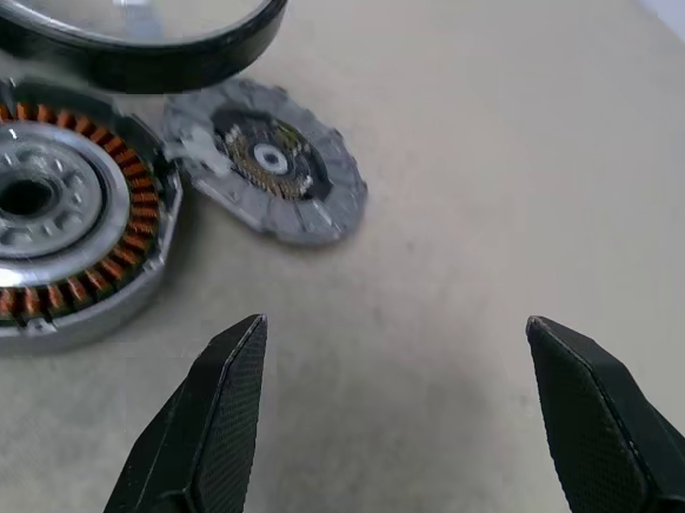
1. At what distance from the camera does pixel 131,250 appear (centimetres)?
13.1 centimetres
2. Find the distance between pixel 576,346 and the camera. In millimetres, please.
85 millimetres
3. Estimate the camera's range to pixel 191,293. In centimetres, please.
14.4 centimetres
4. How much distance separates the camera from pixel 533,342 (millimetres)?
102 millimetres
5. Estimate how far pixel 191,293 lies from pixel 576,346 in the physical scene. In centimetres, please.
10.7 centimetres
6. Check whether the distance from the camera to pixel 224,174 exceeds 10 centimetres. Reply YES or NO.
YES
